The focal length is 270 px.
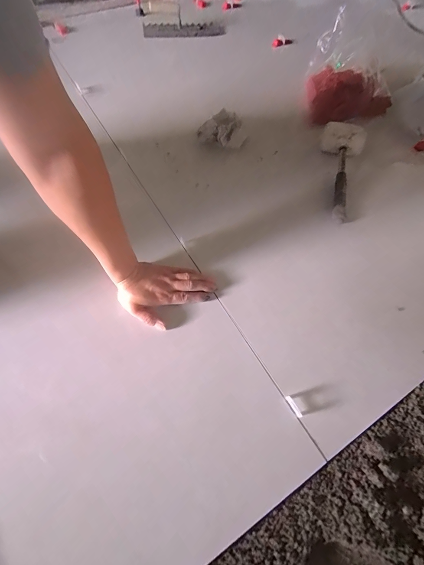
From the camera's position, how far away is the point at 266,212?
0.94 meters

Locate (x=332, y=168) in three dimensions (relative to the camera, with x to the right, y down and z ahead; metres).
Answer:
(0.306, -0.291, 0.698)

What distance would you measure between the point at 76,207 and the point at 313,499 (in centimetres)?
51.7

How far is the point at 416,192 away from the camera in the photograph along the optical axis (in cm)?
121.9

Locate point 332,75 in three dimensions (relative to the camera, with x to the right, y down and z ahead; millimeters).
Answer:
(335, -576, 762)

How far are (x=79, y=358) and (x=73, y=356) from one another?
0.059ft

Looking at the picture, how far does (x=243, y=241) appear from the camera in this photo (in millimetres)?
1033

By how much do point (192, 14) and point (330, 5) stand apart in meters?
0.56

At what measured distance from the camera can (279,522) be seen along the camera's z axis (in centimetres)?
37.7

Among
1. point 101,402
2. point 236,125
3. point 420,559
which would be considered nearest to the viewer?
point 420,559

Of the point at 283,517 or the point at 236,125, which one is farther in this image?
the point at 236,125

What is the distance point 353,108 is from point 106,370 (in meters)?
0.98

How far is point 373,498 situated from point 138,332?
0.69m

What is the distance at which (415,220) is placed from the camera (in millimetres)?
1259

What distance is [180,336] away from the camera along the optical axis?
33.39 inches

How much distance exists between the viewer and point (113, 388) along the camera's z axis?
2.654ft

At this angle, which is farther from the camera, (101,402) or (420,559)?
(101,402)

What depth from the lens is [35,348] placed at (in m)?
0.79

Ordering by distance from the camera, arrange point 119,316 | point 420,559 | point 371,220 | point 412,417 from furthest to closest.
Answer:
point 371,220, point 119,316, point 412,417, point 420,559

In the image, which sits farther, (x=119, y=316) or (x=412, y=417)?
(x=119, y=316)

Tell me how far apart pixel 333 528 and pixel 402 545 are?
9.4 centimetres

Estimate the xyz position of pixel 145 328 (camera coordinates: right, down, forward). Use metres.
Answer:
(-0.212, 0.147, 0.879)

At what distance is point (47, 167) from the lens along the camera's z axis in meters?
0.30
